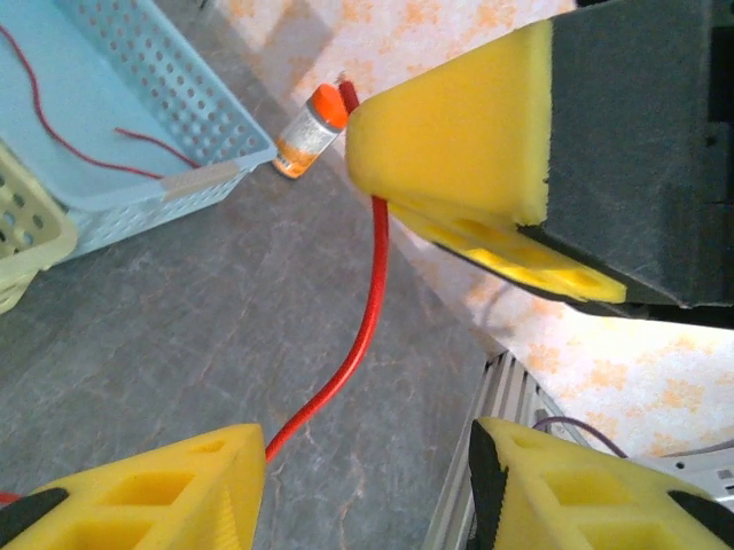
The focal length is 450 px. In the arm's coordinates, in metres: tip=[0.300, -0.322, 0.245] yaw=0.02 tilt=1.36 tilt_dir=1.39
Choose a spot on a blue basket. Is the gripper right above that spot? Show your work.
Blue basket: at (173, 97)
Where the gripper would land: below the picture
Offset right in the picture ~ -0.088 m
Offset up in the picture ~ 0.382 m
Picture right, in the arm's axes = (cos(yaw), sin(yaw)) = (cos(0.02), sin(0.02)) = (1.000, 0.020)
Picture up, in the arm's axes = (-sin(yaw), cos(yaw)) = (-0.020, 1.000)
Move = offset right * picture right + offset up * picture up = -0.088 * (1.000, 0.020) + 0.382 * (-0.020, 1.000) = (-0.096, 0.380) m
Goal = tip + move = (0.300, -0.322) + (-0.096, 0.380) = (0.204, 0.058) m
Length of the move = sqrt((-0.096)**2 + 0.380**2) = 0.392 m
Lined up (within 0.02 m)? 0.392 >= 0.02, so no
